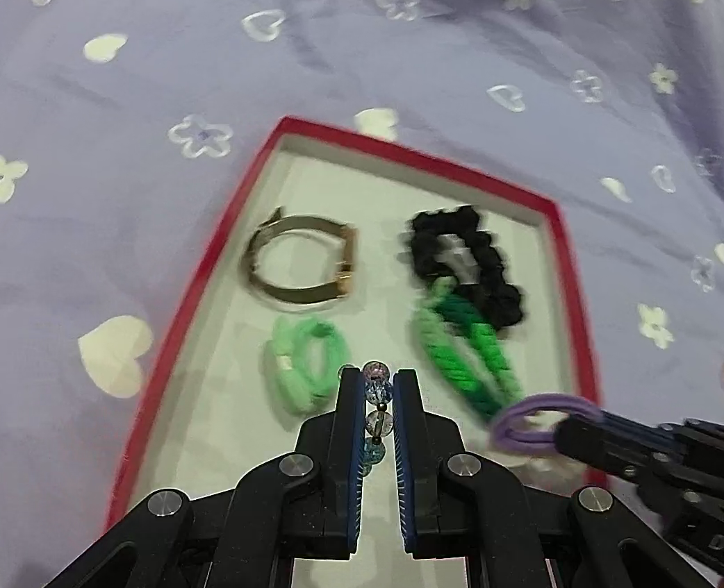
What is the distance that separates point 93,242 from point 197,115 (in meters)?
0.122

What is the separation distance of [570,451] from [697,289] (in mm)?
328

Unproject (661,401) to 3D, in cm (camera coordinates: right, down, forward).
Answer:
(21.9, 8.3, 25.4)

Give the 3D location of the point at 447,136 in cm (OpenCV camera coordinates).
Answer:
(7.1, -13.3, 34.0)

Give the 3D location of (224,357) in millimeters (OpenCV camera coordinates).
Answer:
(-65, 30, 195)

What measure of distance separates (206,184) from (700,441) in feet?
0.952

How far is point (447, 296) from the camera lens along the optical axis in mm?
229

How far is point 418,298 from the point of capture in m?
0.249

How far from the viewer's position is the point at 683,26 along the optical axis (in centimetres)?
36.7

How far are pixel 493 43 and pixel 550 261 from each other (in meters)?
0.271

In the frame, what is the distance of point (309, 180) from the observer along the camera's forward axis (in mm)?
279

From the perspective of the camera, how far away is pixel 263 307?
0.712 feet

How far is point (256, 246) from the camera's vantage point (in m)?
0.230

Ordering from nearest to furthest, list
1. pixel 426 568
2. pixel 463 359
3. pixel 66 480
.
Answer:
pixel 66 480 → pixel 426 568 → pixel 463 359

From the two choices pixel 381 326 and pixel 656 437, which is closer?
pixel 656 437

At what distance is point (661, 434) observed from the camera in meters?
0.145

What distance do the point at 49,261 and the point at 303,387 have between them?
5.94 inches

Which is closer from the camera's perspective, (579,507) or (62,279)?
(579,507)

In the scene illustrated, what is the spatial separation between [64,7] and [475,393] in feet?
1.555

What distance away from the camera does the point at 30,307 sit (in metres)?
0.168

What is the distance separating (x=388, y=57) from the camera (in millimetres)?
350

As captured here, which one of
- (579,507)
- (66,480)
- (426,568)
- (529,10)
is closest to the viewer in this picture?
(579,507)
